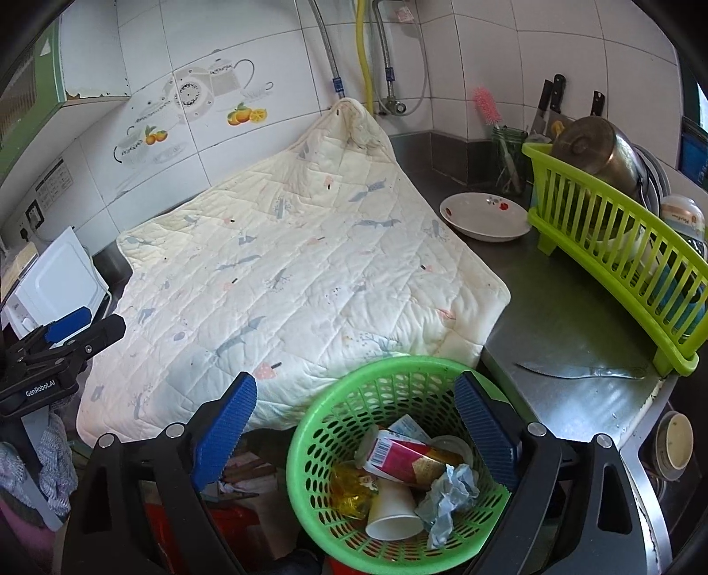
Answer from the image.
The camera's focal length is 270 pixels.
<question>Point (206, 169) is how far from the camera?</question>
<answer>Seen from the camera, point (206, 169) lies at a depth of 56.3 cm.</answer>
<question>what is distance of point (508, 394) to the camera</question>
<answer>From the viewpoint of this photo, point (508, 394) is 26.5 cm away.</answer>
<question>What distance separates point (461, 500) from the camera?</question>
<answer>The depth of point (461, 500) is 21.9 cm.</answer>
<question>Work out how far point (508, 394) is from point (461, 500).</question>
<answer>The Euclidean distance from point (508, 394) to point (461, 500) measures 13.3 cm.</answer>
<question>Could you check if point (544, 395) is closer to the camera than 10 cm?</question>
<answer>No</answer>
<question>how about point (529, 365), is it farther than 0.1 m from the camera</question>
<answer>Yes</answer>
